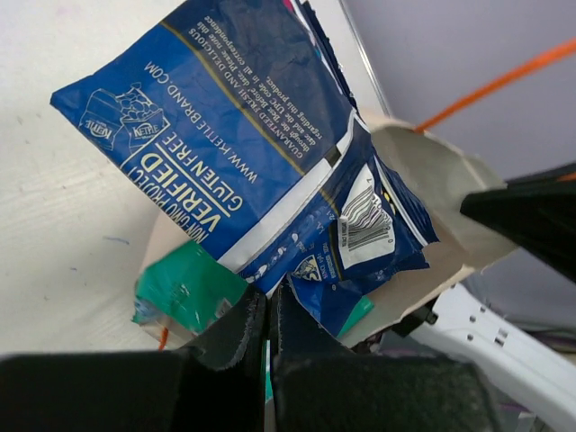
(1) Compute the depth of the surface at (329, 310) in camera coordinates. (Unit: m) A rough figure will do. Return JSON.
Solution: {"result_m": 0.17}
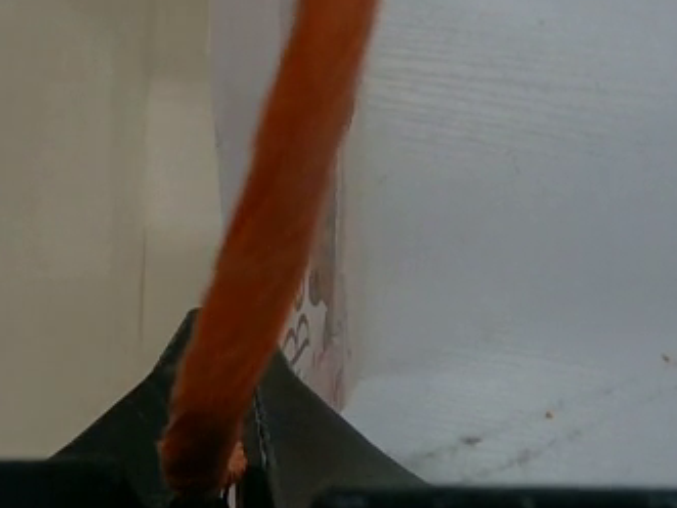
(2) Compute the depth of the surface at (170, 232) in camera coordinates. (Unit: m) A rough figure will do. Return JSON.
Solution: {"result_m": 0.40}
